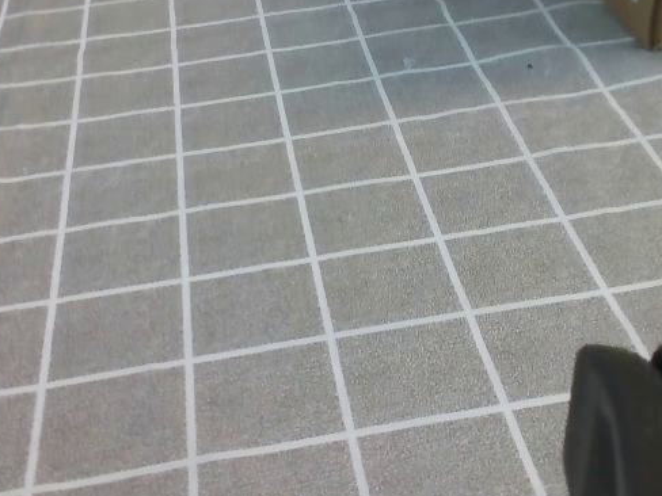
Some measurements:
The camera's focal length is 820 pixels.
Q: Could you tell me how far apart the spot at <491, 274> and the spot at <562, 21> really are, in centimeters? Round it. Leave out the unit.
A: 19
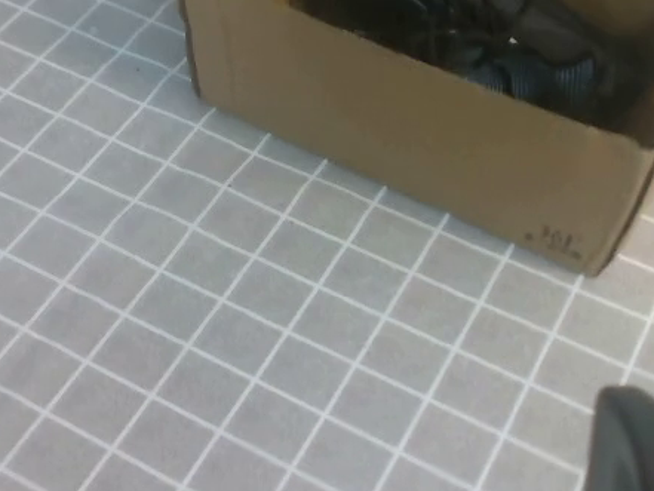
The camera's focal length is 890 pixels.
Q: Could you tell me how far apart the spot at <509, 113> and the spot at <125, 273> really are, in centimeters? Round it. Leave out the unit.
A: 26
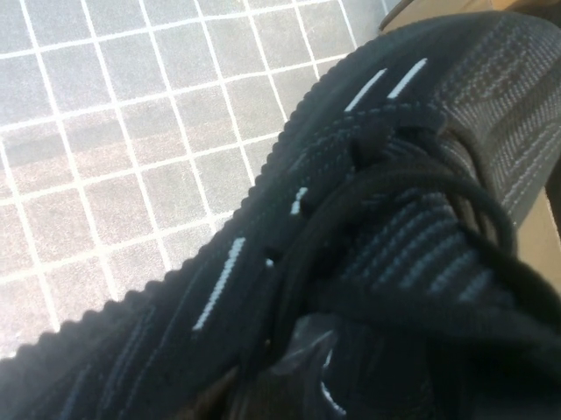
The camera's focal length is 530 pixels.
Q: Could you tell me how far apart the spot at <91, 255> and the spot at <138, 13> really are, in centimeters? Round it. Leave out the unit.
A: 18
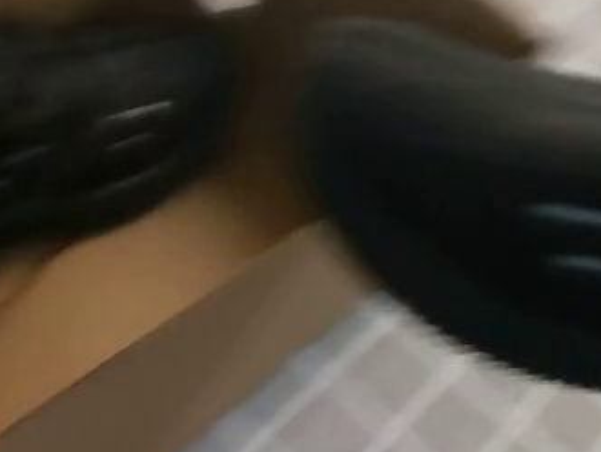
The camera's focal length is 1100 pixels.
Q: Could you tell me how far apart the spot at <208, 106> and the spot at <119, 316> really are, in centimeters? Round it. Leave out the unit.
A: 11
